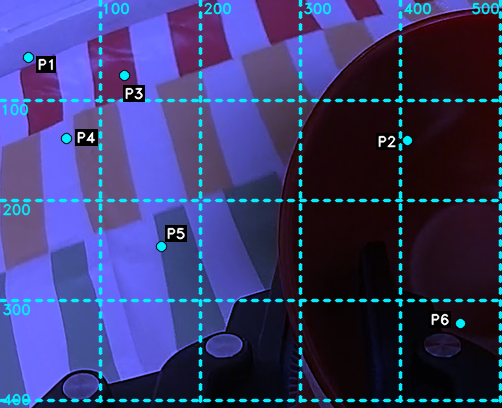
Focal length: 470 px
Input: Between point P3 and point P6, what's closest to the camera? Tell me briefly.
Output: Point P6, I think.
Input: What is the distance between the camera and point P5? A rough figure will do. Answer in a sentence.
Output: That's 275 mm.
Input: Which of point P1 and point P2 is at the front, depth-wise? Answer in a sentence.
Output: Point P2 is closer to the camera.
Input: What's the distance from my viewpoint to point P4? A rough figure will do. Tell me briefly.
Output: Roughly 323 mm.
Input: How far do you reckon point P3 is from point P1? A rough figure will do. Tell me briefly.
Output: Just about 92 mm.
